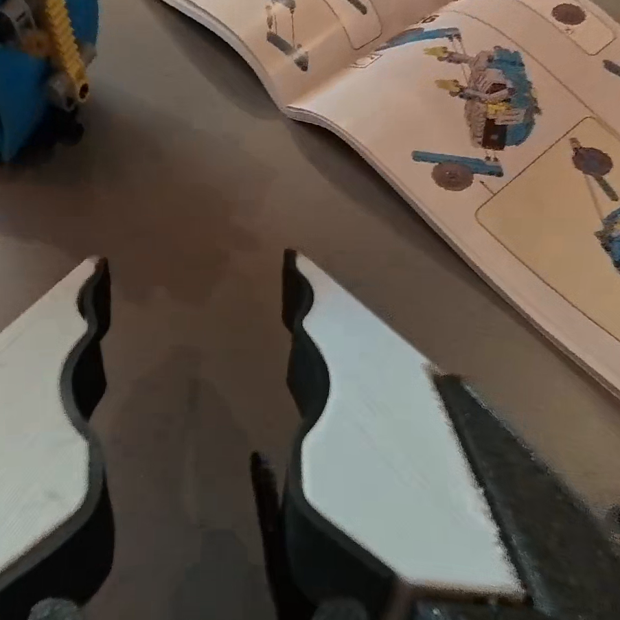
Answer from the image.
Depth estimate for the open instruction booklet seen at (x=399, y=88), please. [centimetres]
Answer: It's 22.8 cm away.
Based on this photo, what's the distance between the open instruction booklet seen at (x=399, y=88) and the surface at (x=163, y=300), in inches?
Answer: Around 4.9 in, point to point.
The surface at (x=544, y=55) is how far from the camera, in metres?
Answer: Somewhere near 0.246 m.
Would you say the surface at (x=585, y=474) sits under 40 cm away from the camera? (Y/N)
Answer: Y.
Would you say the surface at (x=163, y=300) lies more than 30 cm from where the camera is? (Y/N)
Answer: N.
